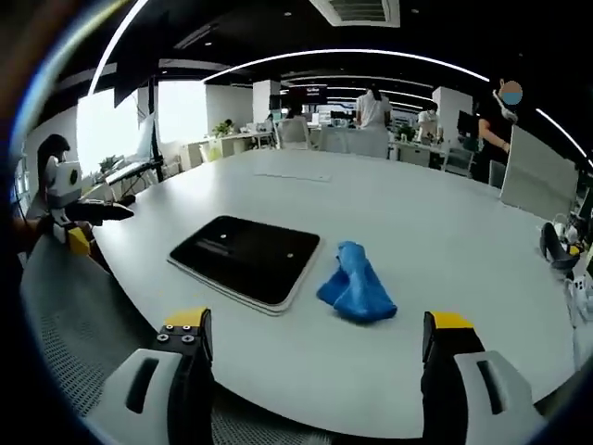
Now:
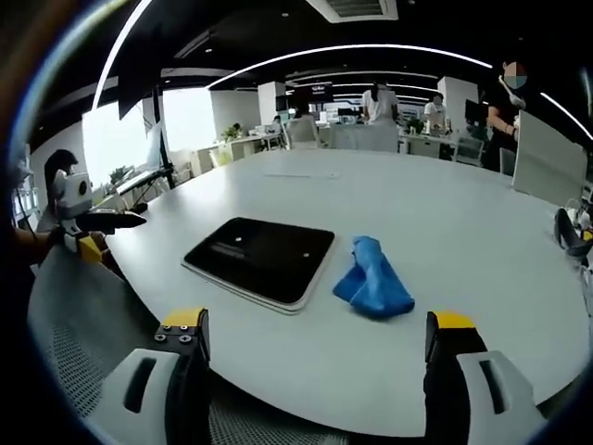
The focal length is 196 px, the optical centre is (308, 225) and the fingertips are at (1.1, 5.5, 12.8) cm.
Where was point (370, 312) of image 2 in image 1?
[353, 317]
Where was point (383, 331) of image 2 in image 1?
[367, 335]
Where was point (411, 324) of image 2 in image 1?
[395, 329]
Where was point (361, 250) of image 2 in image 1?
[346, 255]
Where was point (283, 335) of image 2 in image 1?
[267, 335]
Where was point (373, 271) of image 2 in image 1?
[357, 276]
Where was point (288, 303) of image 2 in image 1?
[272, 304]
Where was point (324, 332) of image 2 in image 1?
[308, 334]
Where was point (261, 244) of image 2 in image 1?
[246, 243]
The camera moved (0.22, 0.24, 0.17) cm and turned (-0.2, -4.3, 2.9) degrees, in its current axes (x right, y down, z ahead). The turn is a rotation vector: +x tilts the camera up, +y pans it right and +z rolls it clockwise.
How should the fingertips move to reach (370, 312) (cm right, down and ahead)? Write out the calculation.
In image 1: (353, 317)
Lens distortion: too large to triangulate
Depth by eye ~ 18.2 cm
Right of the camera ~ 6.4 cm
Down from the camera ~ 9.1 cm
From the fingertips = (right, down, depth) - fingertips = (6.4, 9.1, 18.2) - (1.1, 5.5, 12.8) = (5.3, 3.6, 5.4) cm
Would closing now pinch that exact spot? no
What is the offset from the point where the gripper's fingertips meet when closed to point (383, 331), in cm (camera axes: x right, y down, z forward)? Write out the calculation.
In image 1: (367, 335)
Lens distortion: too large to triangulate
Depth by eye ~ 16.6 cm
Right of the camera ~ 7.5 cm
Down from the camera ~ 10.7 cm
From the fingertips = (right, down, depth) - fingertips = (7.5, 10.7, 16.6) - (1.1, 5.5, 12.8) = (6.4, 5.2, 3.8) cm
Would closing now pinch that exact spot? no
